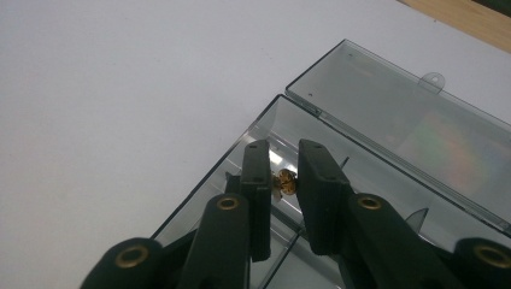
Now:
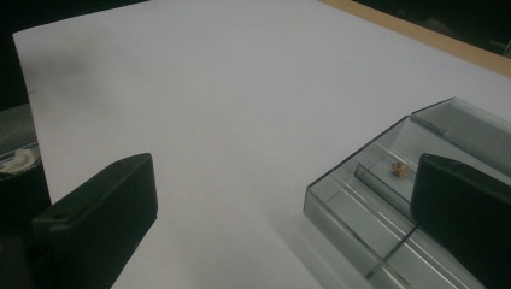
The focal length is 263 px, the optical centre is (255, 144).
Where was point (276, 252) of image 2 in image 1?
out of view
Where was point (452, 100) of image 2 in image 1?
[342, 44]
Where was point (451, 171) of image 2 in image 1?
on the gripper
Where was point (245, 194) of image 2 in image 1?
[97, 235]
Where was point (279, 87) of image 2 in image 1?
[134, 56]
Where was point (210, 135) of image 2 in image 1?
[40, 155]
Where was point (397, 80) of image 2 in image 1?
[283, 22]
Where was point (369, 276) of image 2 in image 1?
out of view
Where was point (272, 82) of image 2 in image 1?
[126, 50]
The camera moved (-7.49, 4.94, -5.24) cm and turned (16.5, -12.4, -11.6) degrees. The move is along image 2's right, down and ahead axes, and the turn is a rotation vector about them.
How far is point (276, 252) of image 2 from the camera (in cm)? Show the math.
In image 1: out of view, so can't triangulate
Depth ~ 19.2 cm
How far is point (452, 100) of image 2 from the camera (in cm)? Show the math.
In image 1: (342, 44)
Lens distortion: small
With the camera's turn undone = (342, 44) rotated by (-16.5, 12.4, 11.6) degrees = (416, 144)
Parallax in y = 144 - 100 = 44 px
Pixels from centre = 144 - 144 = 0 px
Depth = (focal length * move down - pixels from centre * move ahead) / parallax = (263 * 4.94 - 0 * (-5.24)) / 44 = (1299.22 - 0) / 44 = 1299.22 / 44 = 29.5 cm
